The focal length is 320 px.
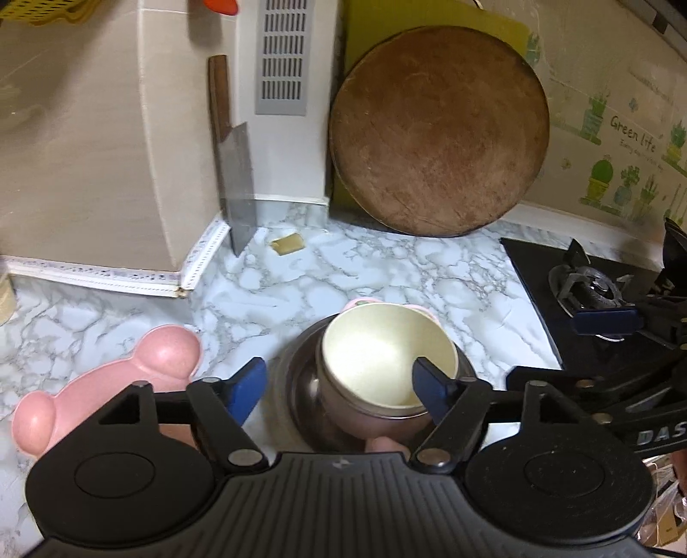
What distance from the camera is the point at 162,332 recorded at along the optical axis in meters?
0.30

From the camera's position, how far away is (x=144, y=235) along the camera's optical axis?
1.021 ft

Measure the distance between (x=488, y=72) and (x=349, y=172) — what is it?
285 millimetres

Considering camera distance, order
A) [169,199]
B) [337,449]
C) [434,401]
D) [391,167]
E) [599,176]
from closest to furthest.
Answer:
[434,401], [337,449], [169,199], [391,167], [599,176]

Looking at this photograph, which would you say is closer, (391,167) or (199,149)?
(199,149)

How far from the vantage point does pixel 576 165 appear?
0.58 metres

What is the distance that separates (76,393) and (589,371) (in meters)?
0.65

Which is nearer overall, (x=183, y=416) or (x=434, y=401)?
(x=183, y=416)

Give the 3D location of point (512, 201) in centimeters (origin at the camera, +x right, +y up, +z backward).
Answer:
(33.1, 16.1, -53.9)

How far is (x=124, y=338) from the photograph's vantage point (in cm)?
35.2

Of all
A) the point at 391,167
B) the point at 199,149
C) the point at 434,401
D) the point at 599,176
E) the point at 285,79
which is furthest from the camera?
the point at 599,176

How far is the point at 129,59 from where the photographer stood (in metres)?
0.18

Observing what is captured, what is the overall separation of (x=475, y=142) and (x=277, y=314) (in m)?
0.41

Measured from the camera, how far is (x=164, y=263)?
33.8 cm

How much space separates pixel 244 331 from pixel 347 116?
1.110ft

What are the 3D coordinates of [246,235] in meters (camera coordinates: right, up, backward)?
(-0.157, 0.084, -0.523)

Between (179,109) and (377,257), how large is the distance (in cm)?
37.5

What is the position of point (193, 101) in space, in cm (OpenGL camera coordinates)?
(-17.2, 21.5, -30.4)

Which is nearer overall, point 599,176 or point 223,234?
point 223,234

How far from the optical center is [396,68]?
37.9cm

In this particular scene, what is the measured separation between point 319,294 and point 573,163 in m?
0.67

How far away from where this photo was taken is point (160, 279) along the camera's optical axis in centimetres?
35.1

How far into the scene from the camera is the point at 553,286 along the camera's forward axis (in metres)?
0.50
